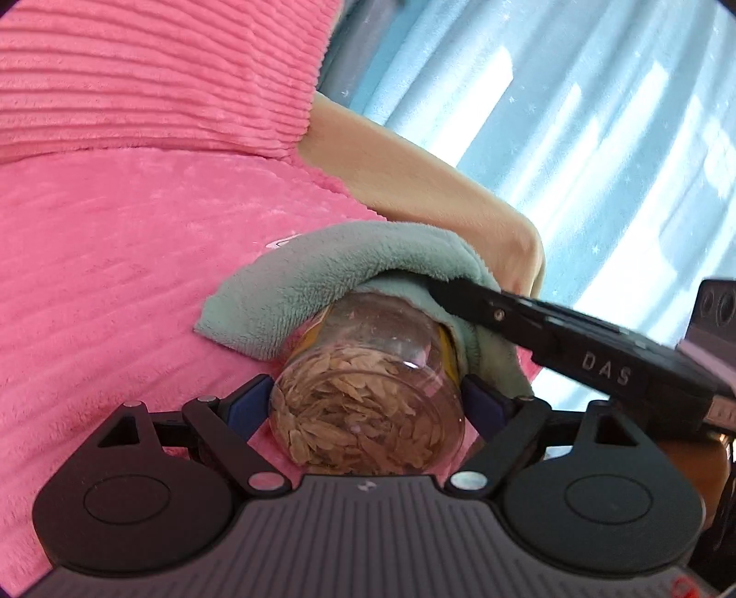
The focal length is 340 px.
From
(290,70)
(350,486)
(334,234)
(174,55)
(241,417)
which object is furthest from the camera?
(290,70)

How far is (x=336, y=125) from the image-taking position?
0.630m

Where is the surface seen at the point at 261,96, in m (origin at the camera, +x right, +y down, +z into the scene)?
(-0.174, -0.336, 0.473)

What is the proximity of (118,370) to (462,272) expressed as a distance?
18.2 cm

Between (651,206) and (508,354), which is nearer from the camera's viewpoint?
(508,354)

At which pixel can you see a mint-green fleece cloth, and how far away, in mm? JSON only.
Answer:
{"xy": [331, 271], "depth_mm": 171}

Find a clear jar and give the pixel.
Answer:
[368, 395]

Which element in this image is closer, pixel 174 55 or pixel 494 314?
pixel 494 314

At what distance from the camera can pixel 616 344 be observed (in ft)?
0.404

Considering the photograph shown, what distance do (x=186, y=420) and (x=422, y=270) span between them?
0.130 meters

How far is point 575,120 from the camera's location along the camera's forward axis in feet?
2.014

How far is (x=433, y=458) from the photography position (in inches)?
4.61

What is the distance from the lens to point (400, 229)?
0.584ft

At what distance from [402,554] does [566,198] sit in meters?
0.836

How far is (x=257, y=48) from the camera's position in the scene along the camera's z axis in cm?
39.0

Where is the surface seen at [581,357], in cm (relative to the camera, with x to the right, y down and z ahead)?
(9.3, 2.4, 12.9)

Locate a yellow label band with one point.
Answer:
[448, 354]

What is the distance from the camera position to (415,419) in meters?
0.114

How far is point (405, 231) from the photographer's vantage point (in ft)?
0.582

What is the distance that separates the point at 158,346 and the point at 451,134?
29.47 inches
